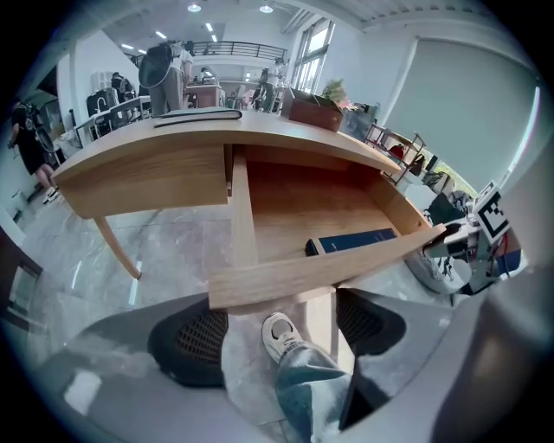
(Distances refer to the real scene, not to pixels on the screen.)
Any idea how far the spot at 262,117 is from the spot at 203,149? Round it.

0.23 meters

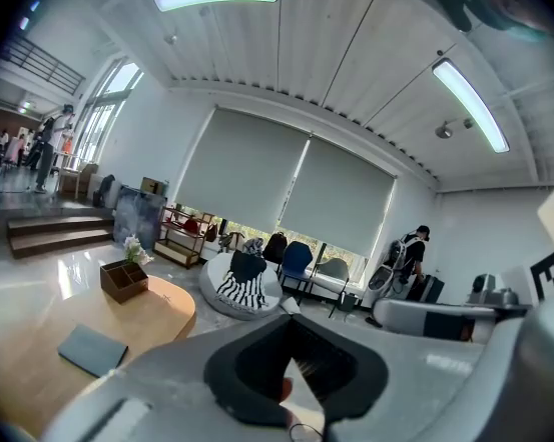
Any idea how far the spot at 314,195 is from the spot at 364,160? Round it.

1.16 meters

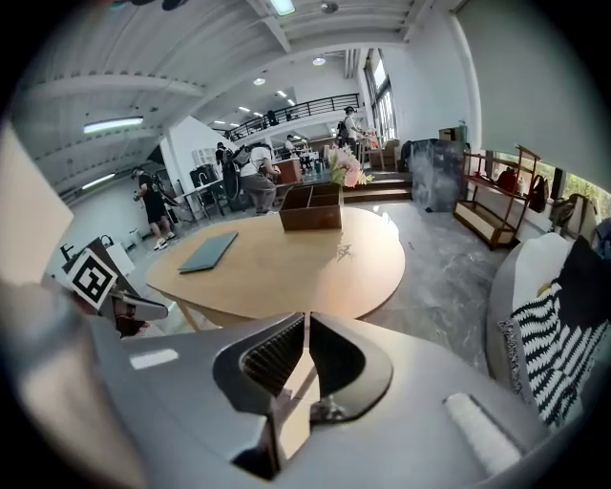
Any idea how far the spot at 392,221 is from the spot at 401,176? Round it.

1.38 meters

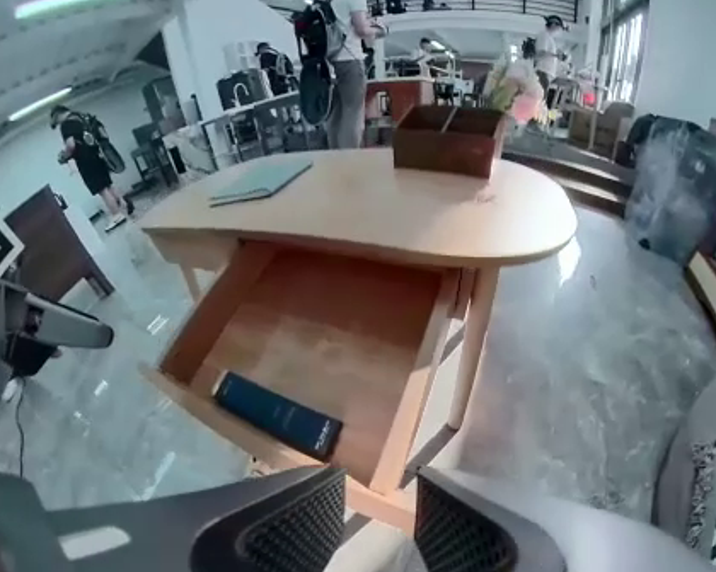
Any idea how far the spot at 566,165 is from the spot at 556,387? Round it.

2.06 meters

